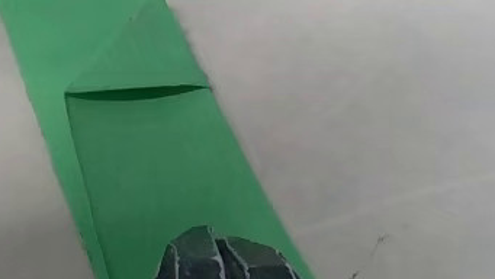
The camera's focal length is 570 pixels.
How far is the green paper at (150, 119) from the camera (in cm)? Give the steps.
Real size ≈ 3.7 cm
Endpoints: (51, 157), (213, 96)
Size in the image = √((213 − 51)² + (157 − 96)²) = 173 px
Distance from the camera = focal length × real size / size in the image = 570 × 3.7 / 173 = 12.2 cm
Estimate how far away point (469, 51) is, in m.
0.134
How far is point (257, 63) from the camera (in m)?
0.131
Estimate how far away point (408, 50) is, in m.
0.134
